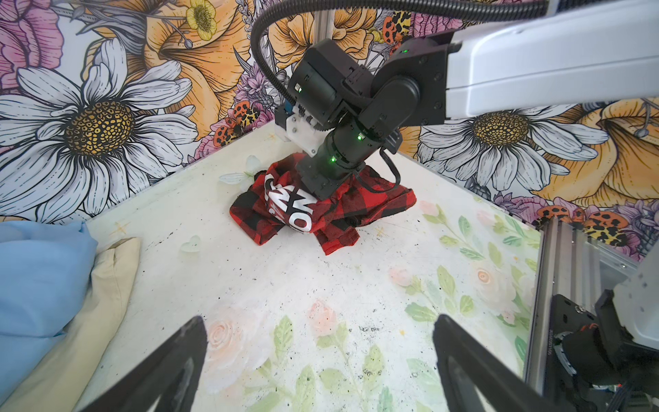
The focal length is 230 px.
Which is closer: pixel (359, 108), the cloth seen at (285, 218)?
pixel (359, 108)
